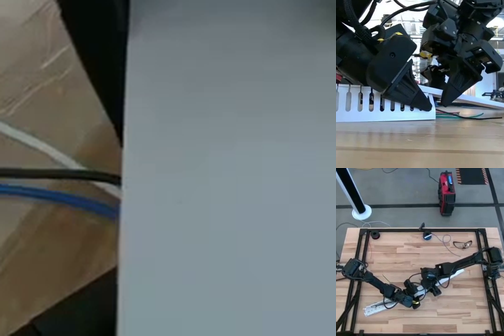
From point column 163, row 268 to the flat white plastic strip @ column 286, row 218 it is 0.8 in.
Along the camera's viewing axis, the flat white plastic strip @ column 286, row 218 is 3.0 in out.
Seen from the camera, point column 51, row 280 lies at a depth of 4.6 in.
The image puts point column 288, row 4 at a depth of 4.4 in.
